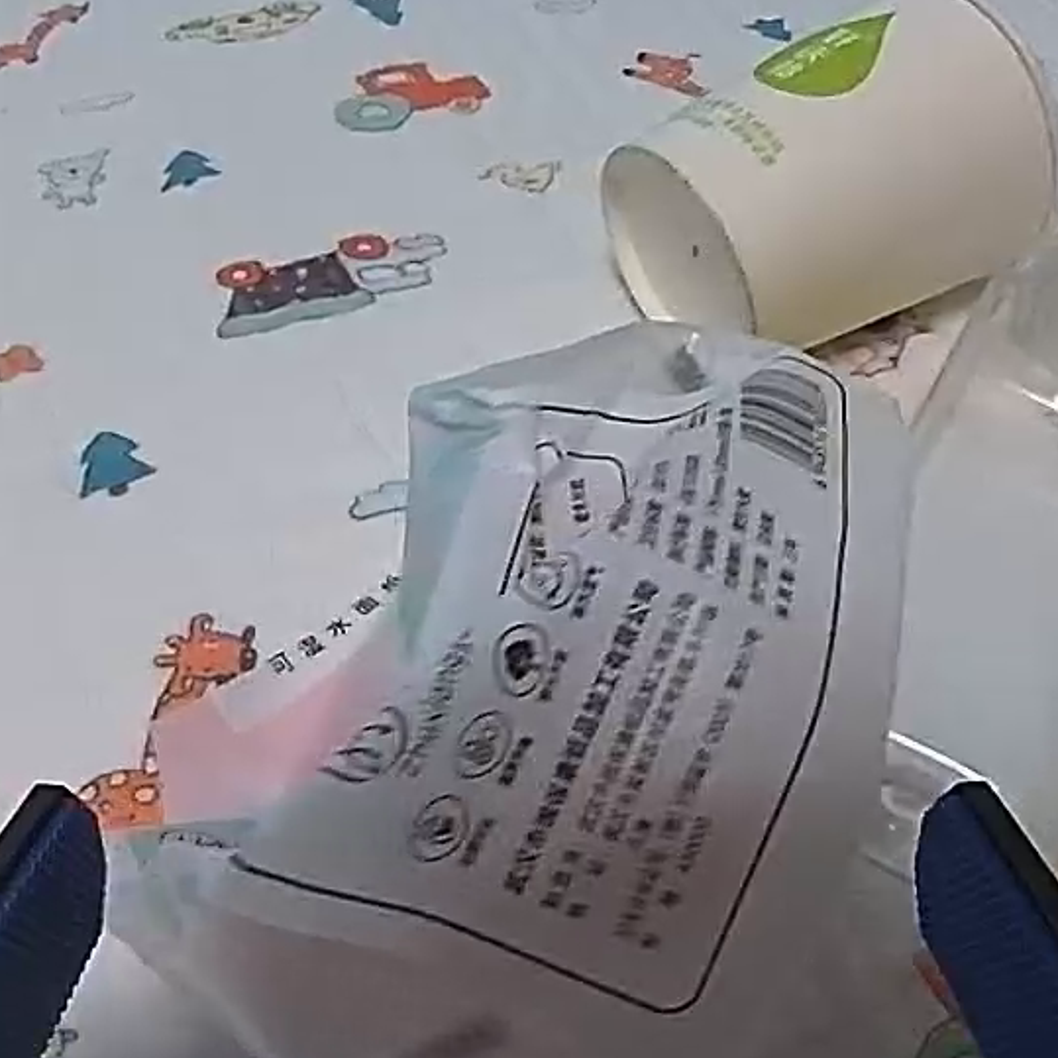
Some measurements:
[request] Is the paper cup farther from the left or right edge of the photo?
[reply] left
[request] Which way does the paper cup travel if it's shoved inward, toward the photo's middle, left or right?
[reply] left
